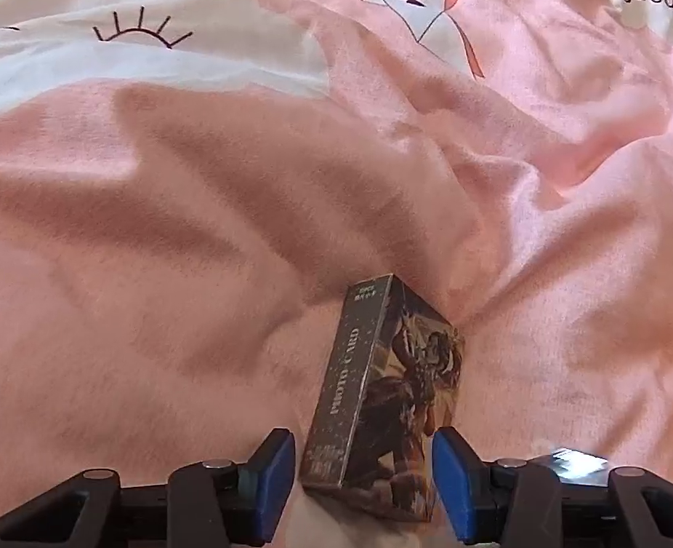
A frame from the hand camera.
Operator: Is it the case that the spot at pixel (195, 477) lies farther from the camera than the spot at pixel (105, 46)?
Robot: No.
Operator: What's the distance from my viewpoint to the spot at pixel (594, 271)? Use centimetres. Leave out the unit.
Robot: 23.7
Operator: What's the range from the camera to the spot at pixel (536, 100)? Use centimetres. Leave out the unit.
Robot: 30.3
Operator: Is the distance from the camera to the spot at pixel (118, 498) greater than the distance to the spot at pixel (234, 379)?
Robot: No.
Operator: What's the range from the camera to the spot at pixel (538, 481)? Use centimetres. Leave out the unit.
Robot: 9.0
Operator: Next, the distance between the spot at pixel (536, 100) and the spot at pixel (195, 477). Use centimetres. Leave out the unit.
Robot: 29.4
Operator: What's the distance between the spot at pixel (234, 379) and the spot at pixel (118, 498)? Use centimetres. Leave out the unit.
Robot: 8.5
Operator: What's the spatial distance between the spot at pixel (538, 481) and the spot at pixel (594, 271)? Use centimetres. Leave out the unit.
Robot: 17.4
